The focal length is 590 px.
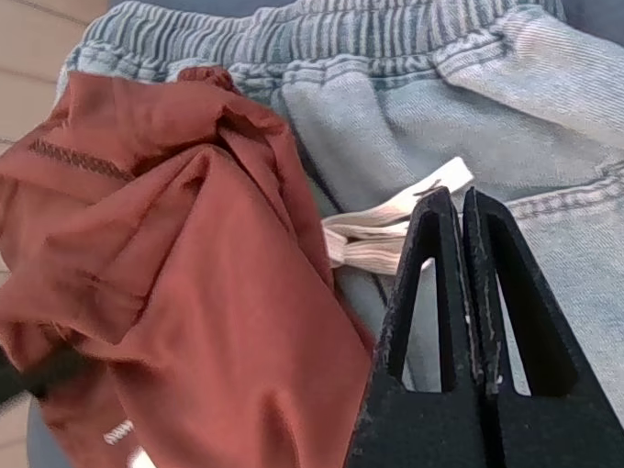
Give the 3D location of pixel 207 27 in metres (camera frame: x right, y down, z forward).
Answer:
(-0.059, -0.120, 0.351)

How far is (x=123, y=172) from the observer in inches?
10.27

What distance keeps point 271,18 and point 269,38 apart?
0.010 m

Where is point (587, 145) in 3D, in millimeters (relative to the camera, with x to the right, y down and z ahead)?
(115, -37, 231)

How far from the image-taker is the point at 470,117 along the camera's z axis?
0.838ft

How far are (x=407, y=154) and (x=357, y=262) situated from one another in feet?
0.180

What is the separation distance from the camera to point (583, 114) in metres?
0.216

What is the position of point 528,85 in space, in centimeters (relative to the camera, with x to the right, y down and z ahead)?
(8.7, -6.0, 22.7)

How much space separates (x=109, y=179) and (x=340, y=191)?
0.102m

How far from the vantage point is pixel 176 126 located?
0.248 metres

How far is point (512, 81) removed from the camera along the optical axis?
231mm

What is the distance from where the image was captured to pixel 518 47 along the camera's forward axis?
22.7 cm

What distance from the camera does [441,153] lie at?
26.5cm

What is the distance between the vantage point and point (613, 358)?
23.0 cm

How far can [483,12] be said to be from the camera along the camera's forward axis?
24.0cm

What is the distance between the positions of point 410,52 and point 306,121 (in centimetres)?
6.1
